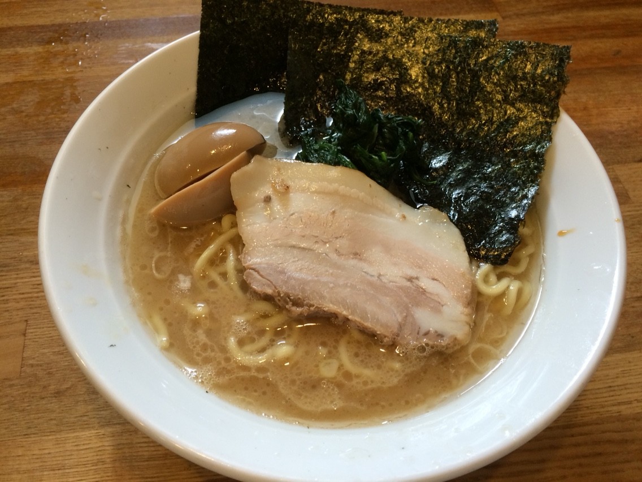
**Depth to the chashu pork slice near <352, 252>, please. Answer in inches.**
10.1 in.

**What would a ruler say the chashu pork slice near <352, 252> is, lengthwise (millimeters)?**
Roughly 106 mm at its longest.

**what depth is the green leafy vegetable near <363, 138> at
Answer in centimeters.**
It's 27.5 cm away.

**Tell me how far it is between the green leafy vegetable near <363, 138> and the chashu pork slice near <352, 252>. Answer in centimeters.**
That's roughly 5.1 cm.

